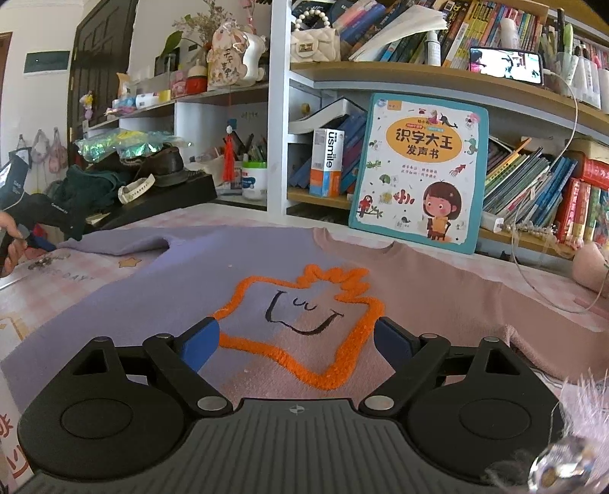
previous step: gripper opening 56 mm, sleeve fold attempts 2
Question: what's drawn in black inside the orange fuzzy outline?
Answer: a smiling face with closed eyes

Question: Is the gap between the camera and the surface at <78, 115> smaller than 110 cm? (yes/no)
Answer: No

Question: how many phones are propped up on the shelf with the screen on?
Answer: There is one phone with its screen on.

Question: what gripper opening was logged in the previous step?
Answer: 56 mm

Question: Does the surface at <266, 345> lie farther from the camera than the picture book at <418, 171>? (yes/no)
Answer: No

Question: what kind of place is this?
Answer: It's a lived-in room with a cloth-covered table in front of shelves full of books.

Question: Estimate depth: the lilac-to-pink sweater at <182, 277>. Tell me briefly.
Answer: Maybe 30.0 cm.

